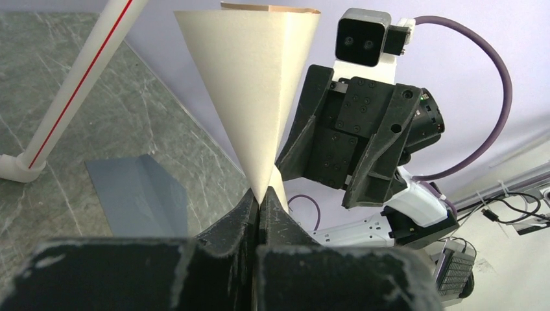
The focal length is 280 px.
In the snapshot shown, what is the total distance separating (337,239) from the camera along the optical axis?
0.559 metres

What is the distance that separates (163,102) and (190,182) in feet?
0.789

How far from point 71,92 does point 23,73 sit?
1.074 feet

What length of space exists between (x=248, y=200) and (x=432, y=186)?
1.629 ft

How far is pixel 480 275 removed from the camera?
1064mm

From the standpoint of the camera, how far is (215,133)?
87.3cm

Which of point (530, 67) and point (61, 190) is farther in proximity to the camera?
point (530, 67)

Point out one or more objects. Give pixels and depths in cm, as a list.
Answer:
- letter (253, 78): 10.8 cm

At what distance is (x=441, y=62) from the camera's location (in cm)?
67.1

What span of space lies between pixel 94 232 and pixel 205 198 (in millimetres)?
262

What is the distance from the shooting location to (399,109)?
218mm

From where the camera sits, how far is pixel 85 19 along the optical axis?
2.282ft

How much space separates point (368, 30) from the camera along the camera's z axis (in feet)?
0.788

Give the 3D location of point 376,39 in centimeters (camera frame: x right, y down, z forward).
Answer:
(8.9, -10.2, 24.3)

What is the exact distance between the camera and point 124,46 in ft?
2.459

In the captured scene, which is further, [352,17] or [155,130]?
[155,130]

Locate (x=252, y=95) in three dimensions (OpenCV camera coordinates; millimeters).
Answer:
(-9, -25, 111)

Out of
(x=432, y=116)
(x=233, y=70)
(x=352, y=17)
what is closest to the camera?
(x=233, y=70)
